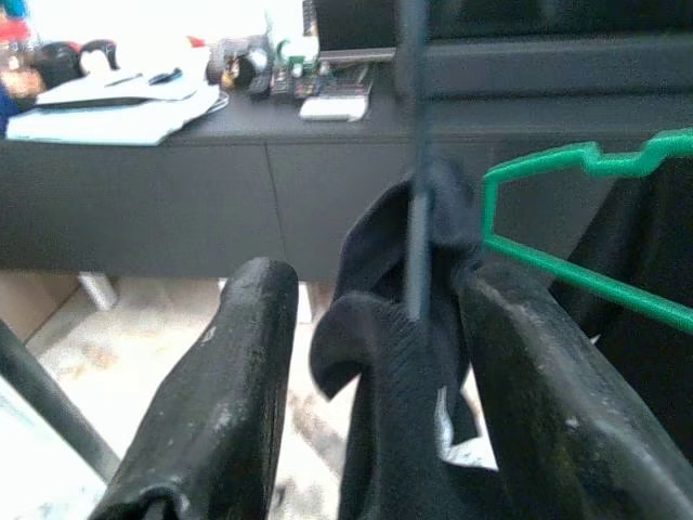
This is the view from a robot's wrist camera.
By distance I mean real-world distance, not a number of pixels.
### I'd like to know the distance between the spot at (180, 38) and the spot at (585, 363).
1.132 metres

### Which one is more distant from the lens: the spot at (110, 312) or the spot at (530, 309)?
The spot at (110, 312)

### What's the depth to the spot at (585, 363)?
0.061 metres

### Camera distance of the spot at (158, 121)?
0.743 metres

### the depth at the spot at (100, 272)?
0.987 metres

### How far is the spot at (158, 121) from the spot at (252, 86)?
0.220 metres

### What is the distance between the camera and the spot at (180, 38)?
0.984 metres

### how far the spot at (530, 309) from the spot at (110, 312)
1.337 metres

